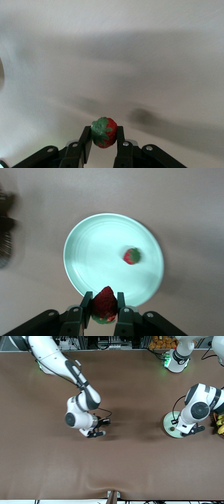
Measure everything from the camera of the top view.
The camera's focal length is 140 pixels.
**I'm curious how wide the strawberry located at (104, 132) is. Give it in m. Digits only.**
0.028

